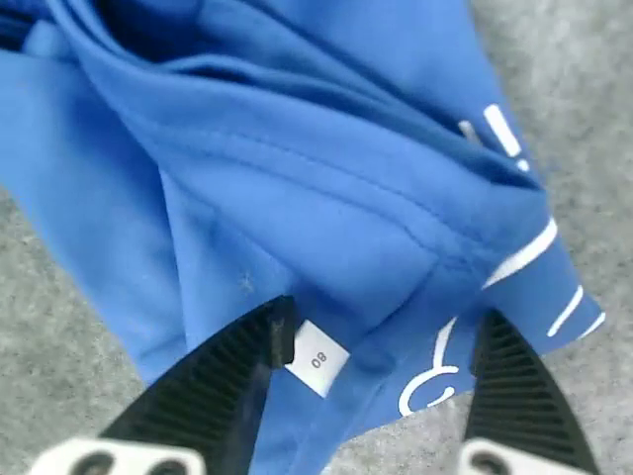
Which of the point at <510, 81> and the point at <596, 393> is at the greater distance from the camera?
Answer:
The point at <596, 393>.
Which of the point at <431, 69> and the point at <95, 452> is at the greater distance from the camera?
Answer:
The point at <431, 69>.
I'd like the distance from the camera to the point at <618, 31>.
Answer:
11.2cm.
